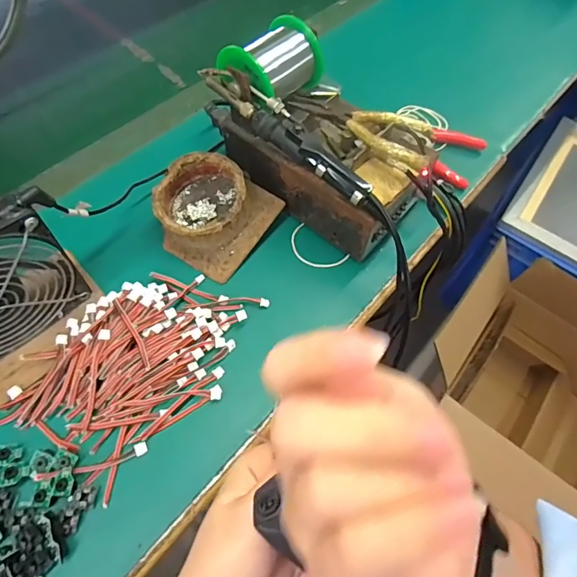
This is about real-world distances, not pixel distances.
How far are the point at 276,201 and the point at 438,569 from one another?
326 millimetres

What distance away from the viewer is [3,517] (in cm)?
30.8

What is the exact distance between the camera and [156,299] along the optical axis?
1.236ft

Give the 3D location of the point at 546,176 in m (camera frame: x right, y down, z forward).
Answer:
(0.608, -0.265, 1.001)

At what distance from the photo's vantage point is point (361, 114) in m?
0.378

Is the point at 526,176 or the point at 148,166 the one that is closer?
the point at 148,166

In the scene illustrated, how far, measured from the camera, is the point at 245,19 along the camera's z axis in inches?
30.88

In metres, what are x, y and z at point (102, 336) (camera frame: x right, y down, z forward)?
(-0.147, 0.037, 0.352)

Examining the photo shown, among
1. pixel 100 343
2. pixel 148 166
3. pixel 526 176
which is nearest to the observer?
pixel 100 343

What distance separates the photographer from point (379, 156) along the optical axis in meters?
0.376

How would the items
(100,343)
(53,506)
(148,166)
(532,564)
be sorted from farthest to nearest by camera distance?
(148,166) > (100,343) > (53,506) > (532,564)

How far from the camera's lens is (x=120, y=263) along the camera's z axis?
0.417m

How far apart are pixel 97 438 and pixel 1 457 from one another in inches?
2.47

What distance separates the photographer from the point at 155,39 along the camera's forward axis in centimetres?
74.5

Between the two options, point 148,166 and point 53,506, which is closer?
point 53,506

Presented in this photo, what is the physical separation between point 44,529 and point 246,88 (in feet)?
1.160

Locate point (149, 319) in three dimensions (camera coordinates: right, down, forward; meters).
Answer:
(-0.117, 0.024, 0.369)

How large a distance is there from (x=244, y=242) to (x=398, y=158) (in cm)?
15.9

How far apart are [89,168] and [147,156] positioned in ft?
0.208

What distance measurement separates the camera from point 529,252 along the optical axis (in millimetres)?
911

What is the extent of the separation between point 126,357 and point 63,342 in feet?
0.171

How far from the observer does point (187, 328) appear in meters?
0.368

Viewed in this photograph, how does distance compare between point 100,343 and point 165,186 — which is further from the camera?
point 165,186
